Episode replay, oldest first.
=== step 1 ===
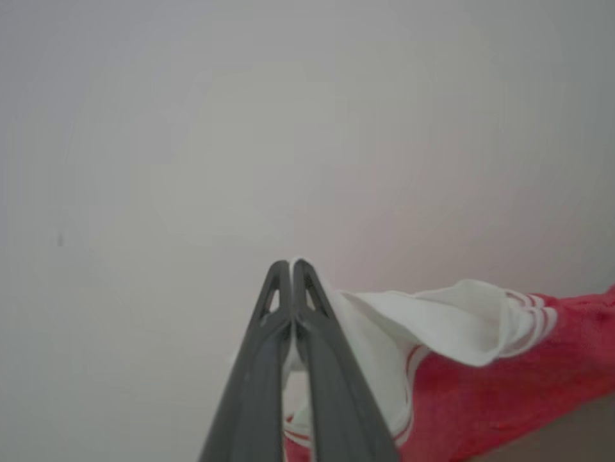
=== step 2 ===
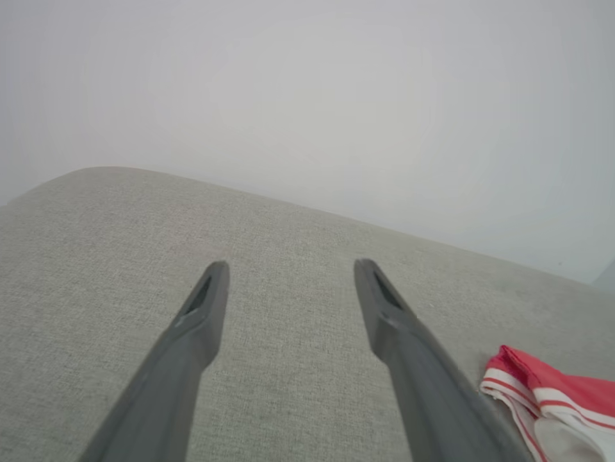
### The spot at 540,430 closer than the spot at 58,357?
no

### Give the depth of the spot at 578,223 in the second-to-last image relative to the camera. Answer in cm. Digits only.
35.8

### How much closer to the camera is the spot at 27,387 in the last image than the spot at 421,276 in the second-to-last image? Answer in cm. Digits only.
16.0

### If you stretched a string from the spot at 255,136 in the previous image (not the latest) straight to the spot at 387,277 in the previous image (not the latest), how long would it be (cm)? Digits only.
21.8

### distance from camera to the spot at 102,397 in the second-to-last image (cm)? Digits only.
34.3

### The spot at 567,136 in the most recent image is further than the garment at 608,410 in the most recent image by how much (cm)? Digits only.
31.1

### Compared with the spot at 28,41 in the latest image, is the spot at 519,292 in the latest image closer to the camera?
yes

